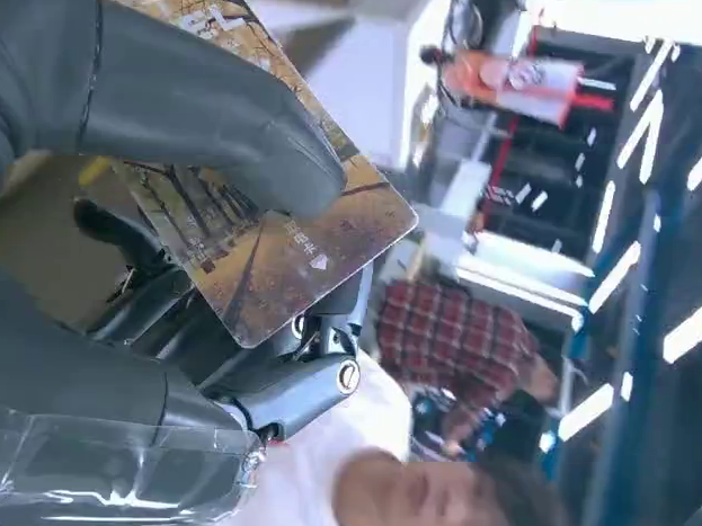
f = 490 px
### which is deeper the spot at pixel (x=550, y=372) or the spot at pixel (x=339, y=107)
The spot at pixel (x=550, y=372)

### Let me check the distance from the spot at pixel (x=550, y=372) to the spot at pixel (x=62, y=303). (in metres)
About 2.14 m

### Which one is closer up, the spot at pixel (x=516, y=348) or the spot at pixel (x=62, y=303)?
The spot at pixel (x=62, y=303)

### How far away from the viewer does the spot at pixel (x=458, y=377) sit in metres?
About 2.16 m

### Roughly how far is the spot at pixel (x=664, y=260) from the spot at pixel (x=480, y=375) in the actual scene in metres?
About 2.59 m

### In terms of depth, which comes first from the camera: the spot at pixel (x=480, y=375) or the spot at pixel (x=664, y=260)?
The spot at pixel (x=480, y=375)

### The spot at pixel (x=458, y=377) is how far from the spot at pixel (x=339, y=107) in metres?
About 1.77 m

